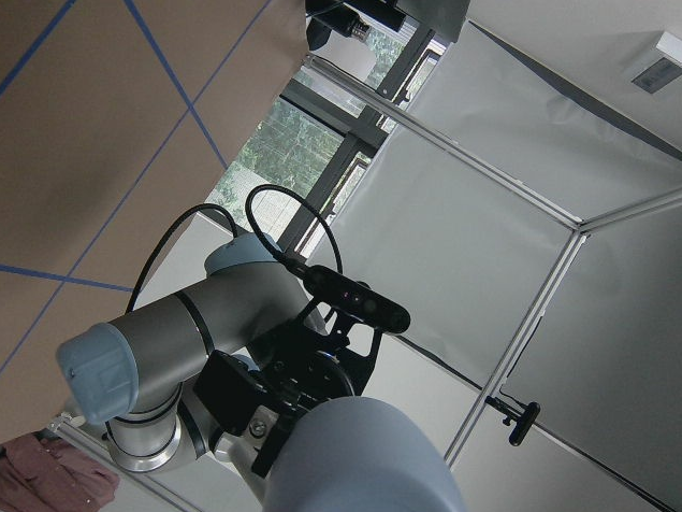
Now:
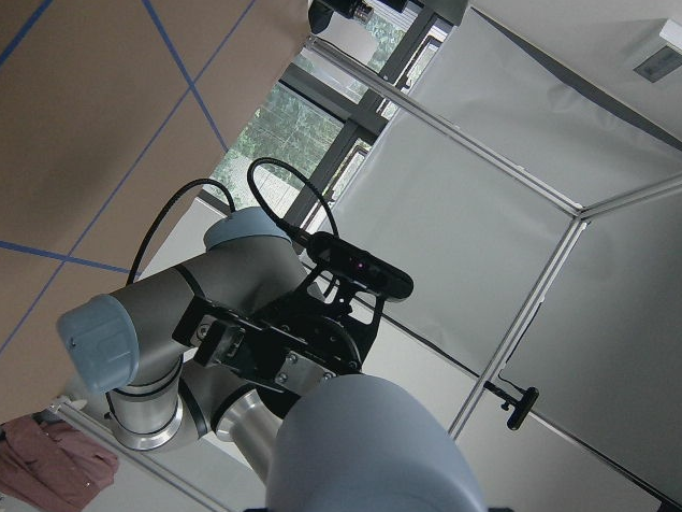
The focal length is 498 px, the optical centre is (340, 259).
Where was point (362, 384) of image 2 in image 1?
moved
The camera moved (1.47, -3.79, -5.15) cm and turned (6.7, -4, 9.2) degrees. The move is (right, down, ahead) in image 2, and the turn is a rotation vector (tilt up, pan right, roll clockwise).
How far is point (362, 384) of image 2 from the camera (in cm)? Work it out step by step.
In image 1: it moved, so can't triangulate
Estimated depth ≈ 19.0 cm
